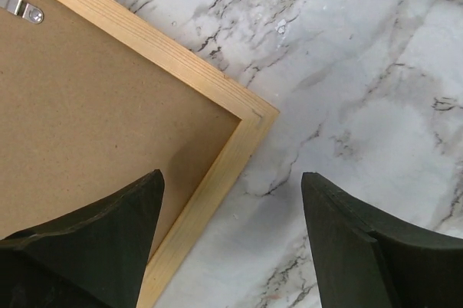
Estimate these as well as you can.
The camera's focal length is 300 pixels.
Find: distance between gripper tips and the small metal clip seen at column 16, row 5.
The fingertips are 13.5cm from the small metal clip seen at column 16, row 5.
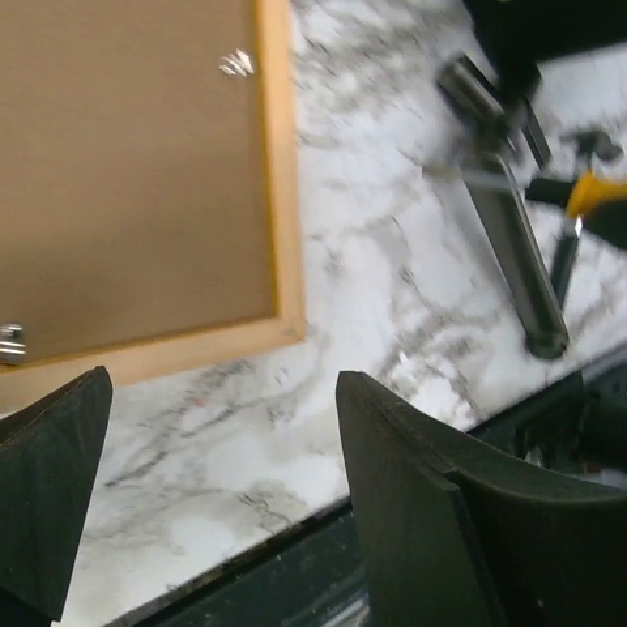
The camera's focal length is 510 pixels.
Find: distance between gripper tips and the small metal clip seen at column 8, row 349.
The fingertips are 9.0cm from the small metal clip seen at column 8, row 349.
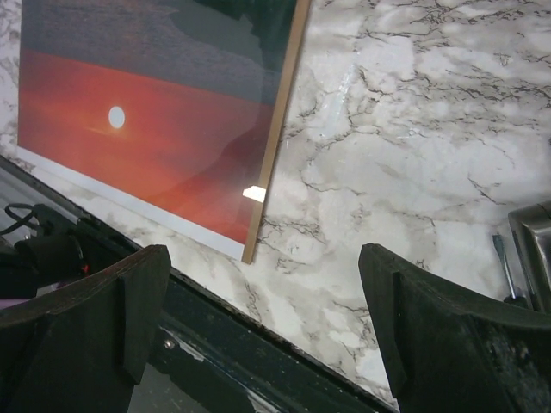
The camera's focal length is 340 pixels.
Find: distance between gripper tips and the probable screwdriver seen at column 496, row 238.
The fingertips are 17.7cm from the probable screwdriver seen at column 496, row 238.
